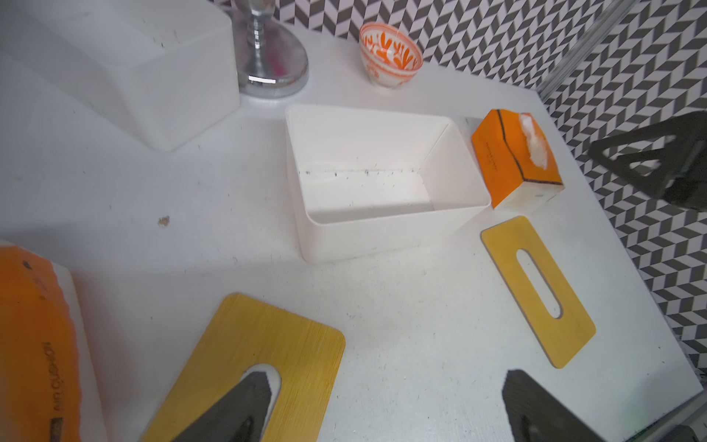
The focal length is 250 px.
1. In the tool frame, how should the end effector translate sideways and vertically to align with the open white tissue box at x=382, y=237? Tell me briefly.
The gripper should go 9mm right and 36mm down.
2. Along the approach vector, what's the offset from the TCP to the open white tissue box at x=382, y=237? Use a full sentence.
The open white tissue box at x=382, y=237 lies ahead of the gripper tips, along the gripper axis, by 185mm.
